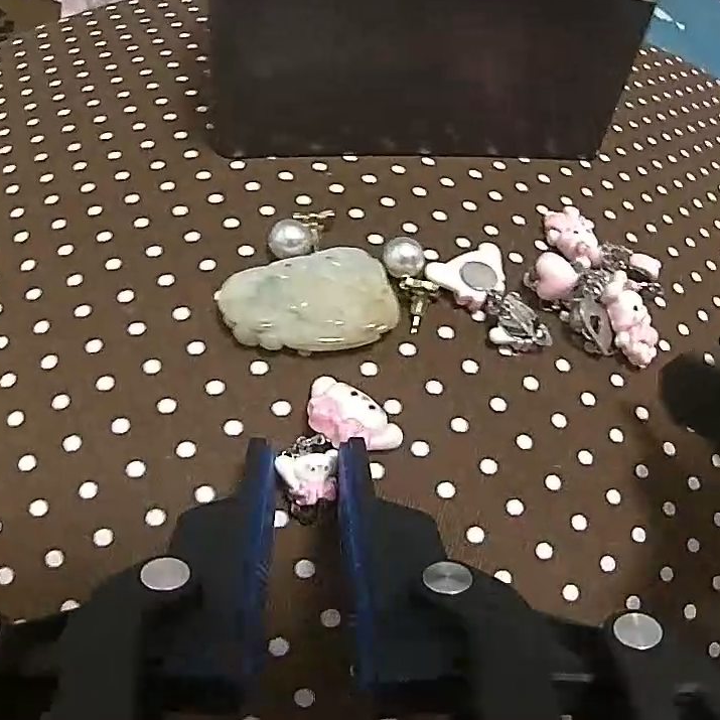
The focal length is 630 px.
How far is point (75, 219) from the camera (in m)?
0.176
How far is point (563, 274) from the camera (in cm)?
15.8
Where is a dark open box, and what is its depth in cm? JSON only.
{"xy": [410, 81], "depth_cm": 18.1}
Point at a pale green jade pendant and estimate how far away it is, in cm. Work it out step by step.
Position in the image: (309, 304)
Edges: (223, 325), (392, 287)
Size in pixels = √((392 - 223)² + (325 - 287)²) = 173 px
Actual size ≈ 4.3 cm
Distance = focal length × actual size / size in pixels = 630 × 4.3 / 173 = 15.7 cm
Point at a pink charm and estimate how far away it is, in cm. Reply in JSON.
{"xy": [354, 415], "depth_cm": 13.1}
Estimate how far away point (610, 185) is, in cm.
20.6
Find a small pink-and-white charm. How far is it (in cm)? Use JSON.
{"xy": [306, 473], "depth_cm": 12.4}
